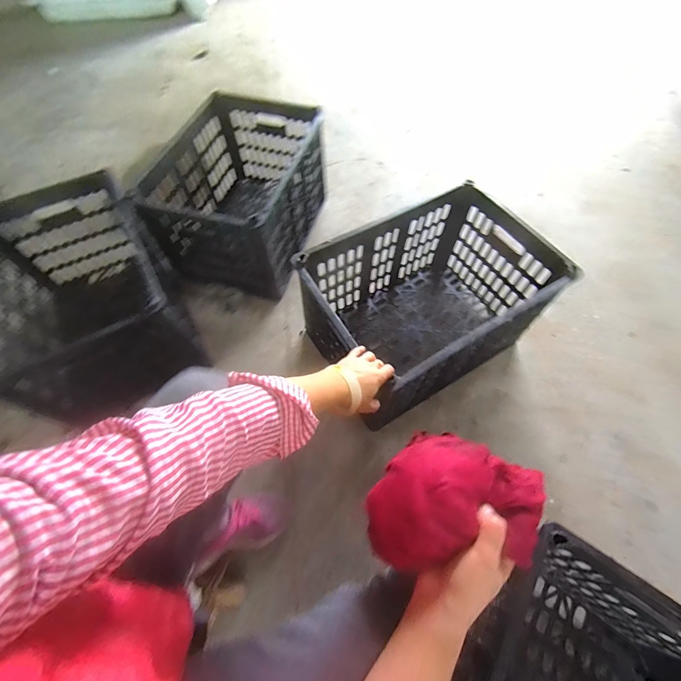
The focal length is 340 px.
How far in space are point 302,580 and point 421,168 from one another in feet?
4.317

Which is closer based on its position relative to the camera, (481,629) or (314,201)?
(481,629)

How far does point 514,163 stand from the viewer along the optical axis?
4.036ft

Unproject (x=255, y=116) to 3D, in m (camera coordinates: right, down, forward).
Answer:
(-0.261, -0.686, 1.033)

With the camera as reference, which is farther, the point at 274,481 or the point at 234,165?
the point at 234,165

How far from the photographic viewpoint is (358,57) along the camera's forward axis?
1.740 meters

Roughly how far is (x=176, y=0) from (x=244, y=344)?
7.303 feet

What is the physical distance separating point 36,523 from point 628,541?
0.941 m

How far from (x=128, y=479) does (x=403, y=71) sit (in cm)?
209.0

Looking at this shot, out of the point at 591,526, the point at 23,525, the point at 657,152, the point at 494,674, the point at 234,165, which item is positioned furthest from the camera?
the point at 657,152

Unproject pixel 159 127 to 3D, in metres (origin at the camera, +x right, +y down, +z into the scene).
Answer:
(-0.786, -0.928, 1.467)

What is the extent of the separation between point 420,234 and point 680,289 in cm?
83.1

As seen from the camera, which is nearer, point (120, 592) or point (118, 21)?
point (120, 592)

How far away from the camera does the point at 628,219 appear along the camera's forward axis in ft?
3.704

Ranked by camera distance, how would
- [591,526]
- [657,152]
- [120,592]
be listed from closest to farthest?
[120,592]
[591,526]
[657,152]

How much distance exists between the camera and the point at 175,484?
223mm

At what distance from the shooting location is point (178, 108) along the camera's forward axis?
1538 mm

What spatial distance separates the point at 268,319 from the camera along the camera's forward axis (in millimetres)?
953

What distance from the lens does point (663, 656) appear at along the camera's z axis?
559mm

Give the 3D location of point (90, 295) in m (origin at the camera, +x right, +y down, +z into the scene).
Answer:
(-0.753, -0.135, 1.016)

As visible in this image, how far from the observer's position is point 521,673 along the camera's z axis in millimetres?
572

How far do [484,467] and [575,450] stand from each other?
1.936 ft

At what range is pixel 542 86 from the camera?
1604mm
